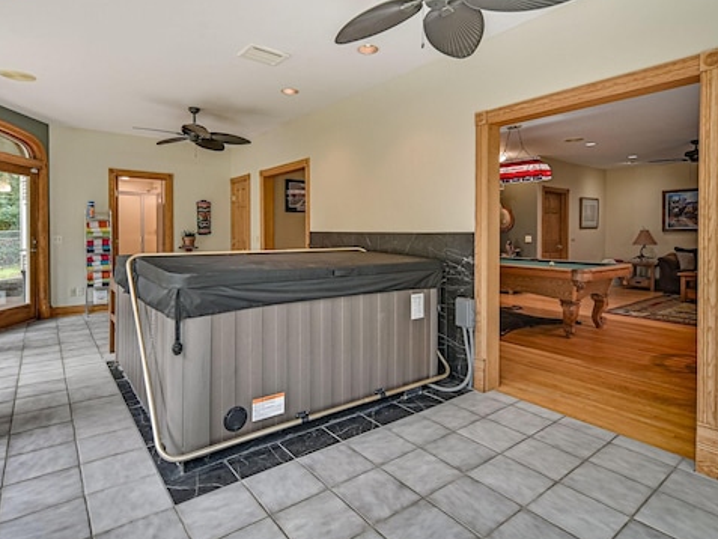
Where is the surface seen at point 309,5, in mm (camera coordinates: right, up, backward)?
(-323, 1743, -2839)

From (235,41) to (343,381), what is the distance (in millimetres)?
2722

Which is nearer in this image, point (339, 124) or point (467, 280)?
point (467, 280)

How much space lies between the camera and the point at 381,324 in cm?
306

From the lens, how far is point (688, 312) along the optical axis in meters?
6.26

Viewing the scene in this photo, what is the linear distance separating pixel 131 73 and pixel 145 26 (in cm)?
114

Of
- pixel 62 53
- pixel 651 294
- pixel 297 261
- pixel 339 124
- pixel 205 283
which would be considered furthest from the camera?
pixel 651 294

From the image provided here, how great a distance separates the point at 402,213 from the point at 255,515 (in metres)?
2.83

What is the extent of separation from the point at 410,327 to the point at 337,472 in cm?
125

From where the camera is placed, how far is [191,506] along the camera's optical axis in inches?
78.7

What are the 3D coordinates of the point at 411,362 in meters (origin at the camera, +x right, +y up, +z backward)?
(0.40, -0.69, -3.30)

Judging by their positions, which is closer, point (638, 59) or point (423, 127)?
point (638, 59)

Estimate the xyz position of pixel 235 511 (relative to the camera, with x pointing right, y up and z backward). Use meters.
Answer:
(-0.53, -1.05, -1.96)

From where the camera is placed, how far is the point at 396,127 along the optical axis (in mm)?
4105

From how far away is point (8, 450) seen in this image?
8.27ft

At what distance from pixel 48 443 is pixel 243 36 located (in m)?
3.01

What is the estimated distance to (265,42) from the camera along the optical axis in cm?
343

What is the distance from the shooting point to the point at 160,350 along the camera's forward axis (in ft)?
7.93

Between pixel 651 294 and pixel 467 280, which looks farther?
pixel 651 294

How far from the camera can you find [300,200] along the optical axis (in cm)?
749

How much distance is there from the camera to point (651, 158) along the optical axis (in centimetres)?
801

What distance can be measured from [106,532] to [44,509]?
38 centimetres

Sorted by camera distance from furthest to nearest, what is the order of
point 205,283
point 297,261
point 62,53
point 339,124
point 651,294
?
point 651,294 > point 339,124 > point 62,53 > point 297,261 > point 205,283
